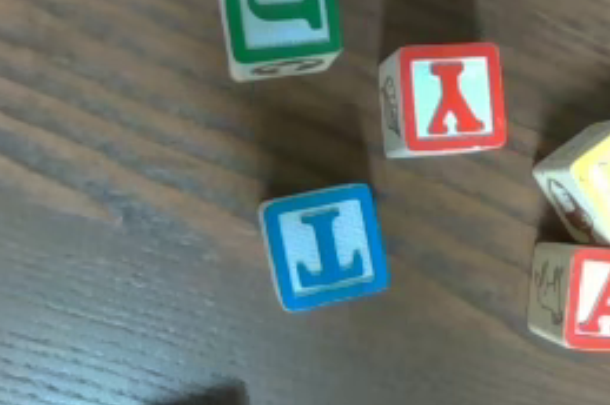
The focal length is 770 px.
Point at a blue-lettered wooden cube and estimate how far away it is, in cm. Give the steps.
Location: (319, 224)
Endpoints: (271, 259), (381, 234)
Apparent size = sqrt((381 - 271)^2 + (259 - 234)^2) = 113 px
Physical size: about 3.1 cm
Distance from the camera = focal length * physical size / apparent size = 770 * 3.1 / 113 = 21.1 cm
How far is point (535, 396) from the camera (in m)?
0.26
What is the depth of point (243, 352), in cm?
23.3
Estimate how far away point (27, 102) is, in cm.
22.0
